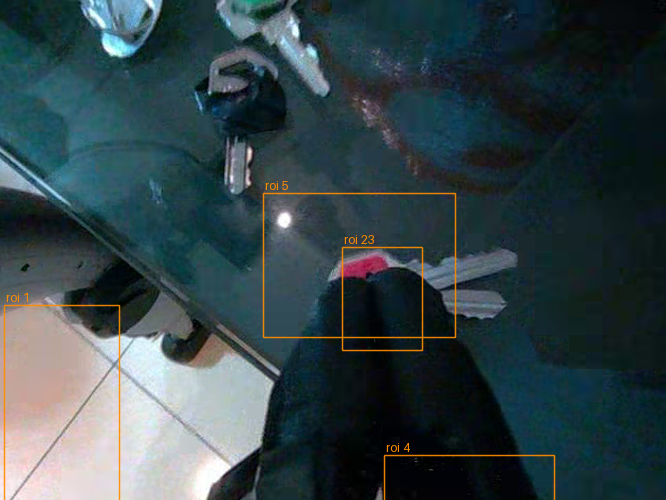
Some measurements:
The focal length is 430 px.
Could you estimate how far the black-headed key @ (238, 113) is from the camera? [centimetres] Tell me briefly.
Looks like 12.7 cm.
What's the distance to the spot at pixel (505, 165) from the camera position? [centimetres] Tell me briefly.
Around 12.5 cm.
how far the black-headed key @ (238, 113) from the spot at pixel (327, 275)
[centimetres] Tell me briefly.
Best guess: 5.5 cm.
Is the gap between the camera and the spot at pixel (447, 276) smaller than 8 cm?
No
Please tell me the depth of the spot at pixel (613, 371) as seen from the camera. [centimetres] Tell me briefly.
Close to 11.1 cm.
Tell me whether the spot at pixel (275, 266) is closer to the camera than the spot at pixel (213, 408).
Yes
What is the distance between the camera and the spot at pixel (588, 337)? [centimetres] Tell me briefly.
About 11.4 cm from the camera.
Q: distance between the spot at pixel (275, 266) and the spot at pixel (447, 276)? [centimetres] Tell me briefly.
Somewhere around 5.0 cm.
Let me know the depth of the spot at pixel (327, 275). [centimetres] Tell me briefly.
Maybe 12.7 cm.
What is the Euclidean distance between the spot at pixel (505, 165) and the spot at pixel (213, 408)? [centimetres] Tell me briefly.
I'd say 66.1 cm.
